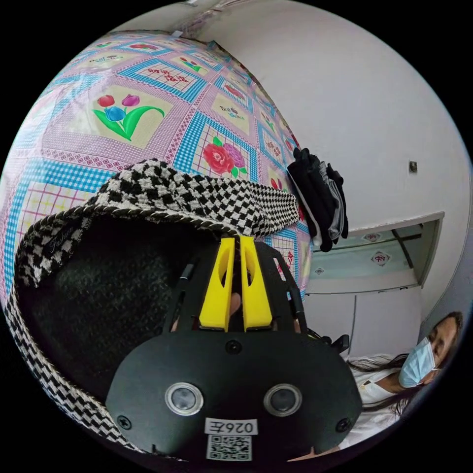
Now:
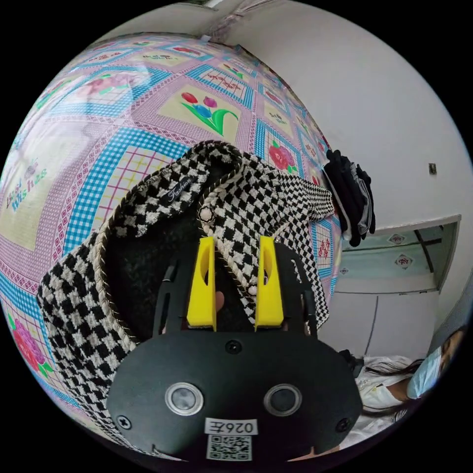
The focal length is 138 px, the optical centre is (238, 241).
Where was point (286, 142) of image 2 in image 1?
[237, 138]
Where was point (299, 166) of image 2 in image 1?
[253, 167]
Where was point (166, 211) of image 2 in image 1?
[43, 260]
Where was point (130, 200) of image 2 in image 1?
moved
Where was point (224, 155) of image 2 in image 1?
moved
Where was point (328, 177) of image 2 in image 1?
[293, 178]
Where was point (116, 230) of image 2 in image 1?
moved
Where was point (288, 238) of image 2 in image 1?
hidden
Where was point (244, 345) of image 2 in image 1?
on the gripper
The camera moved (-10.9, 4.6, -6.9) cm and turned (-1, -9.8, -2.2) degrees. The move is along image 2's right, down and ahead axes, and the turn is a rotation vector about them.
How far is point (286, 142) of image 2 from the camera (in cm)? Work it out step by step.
In image 1: (237, 138)
Lens distortion: too large to triangulate
Depth by eye ≈ 42.1 cm
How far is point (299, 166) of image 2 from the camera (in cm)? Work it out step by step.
In image 1: (253, 167)
Lens distortion: too large to triangulate
Depth by eye ≈ 44.7 cm
